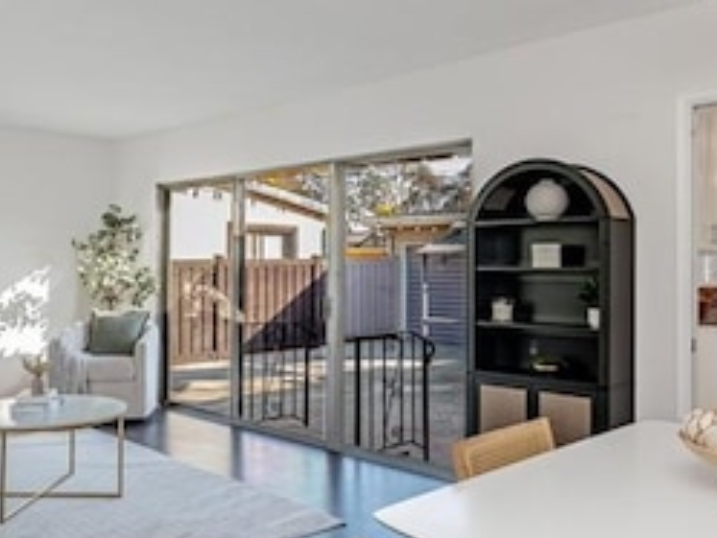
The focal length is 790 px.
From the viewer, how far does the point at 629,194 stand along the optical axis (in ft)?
12.8

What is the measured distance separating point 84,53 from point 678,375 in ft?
11.6

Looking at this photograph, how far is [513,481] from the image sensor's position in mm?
1958

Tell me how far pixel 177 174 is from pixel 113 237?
35.7 inches

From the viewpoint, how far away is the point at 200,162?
21.2ft

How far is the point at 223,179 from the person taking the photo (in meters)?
6.35

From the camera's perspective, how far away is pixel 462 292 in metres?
4.88

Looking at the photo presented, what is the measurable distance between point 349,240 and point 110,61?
1.92 metres

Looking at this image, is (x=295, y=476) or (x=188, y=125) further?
(x=188, y=125)

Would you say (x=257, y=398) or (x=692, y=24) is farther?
(x=257, y=398)

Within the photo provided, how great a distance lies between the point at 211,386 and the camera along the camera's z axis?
7.16 metres

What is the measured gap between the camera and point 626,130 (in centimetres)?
390

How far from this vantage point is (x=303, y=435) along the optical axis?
5650 mm

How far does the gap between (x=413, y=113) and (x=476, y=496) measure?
11.1ft

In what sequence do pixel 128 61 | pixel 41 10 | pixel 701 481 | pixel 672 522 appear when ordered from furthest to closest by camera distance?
pixel 128 61 → pixel 41 10 → pixel 701 481 → pixel 672 522

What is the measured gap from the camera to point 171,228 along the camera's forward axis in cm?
700

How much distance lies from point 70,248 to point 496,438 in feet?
19.1

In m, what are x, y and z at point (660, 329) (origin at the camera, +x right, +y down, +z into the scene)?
(1.43, 0.28, 3.76)

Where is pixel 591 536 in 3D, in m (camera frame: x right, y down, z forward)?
(0.47, 0.54, 1.60)

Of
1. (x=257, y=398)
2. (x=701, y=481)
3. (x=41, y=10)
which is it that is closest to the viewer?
(x=701, y=481)

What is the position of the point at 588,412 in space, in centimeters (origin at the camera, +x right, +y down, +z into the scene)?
(109, 68, 377)

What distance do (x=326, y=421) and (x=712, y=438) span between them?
3.79 metres

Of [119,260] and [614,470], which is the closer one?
[614,470]
